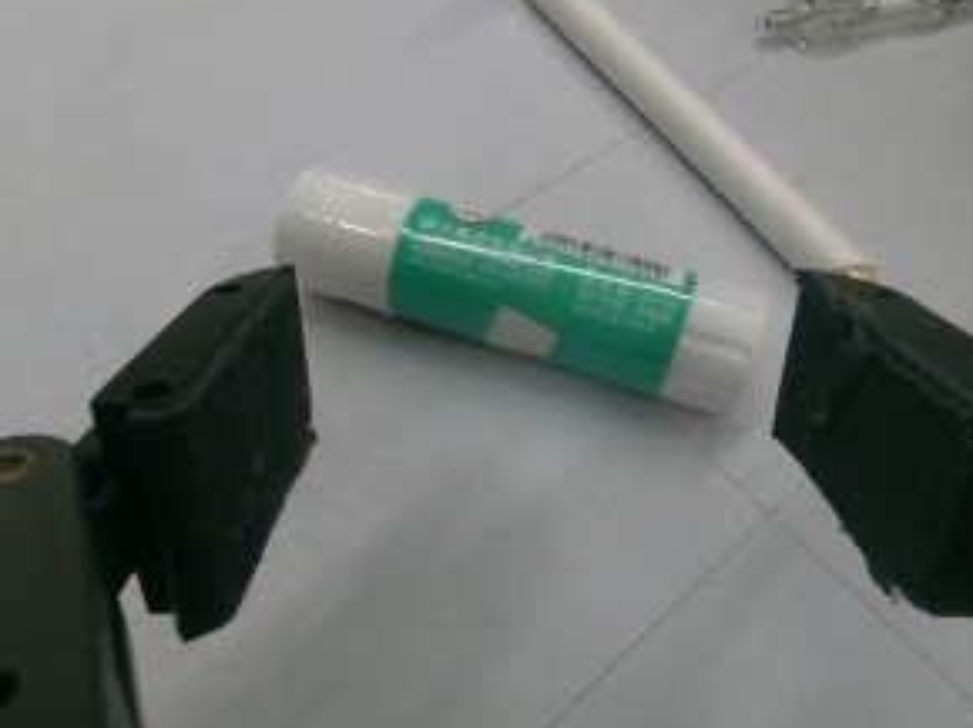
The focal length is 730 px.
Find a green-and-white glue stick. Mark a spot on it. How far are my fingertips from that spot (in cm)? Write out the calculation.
Where the fingertips would meet: pixel (528, 354), depth ≈ 10.8 cm
Green-and-white glue stick: pixel (525, 286), depth ≈ 13.7 cm
Ahead = object depth - fingertip depth = 13.7 - 10.8 = 2.9 cm
Right of the fingertips ≈ 0.1 cm
Down from the fingertips ≈ -1.4 cm
Total distance = √(ahead² + right² + down²) = √(2.9² + 0.1² + (-1.4)²) = 3.2 cm
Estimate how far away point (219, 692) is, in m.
0.118
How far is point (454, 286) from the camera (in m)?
0.141
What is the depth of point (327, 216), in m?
0.144
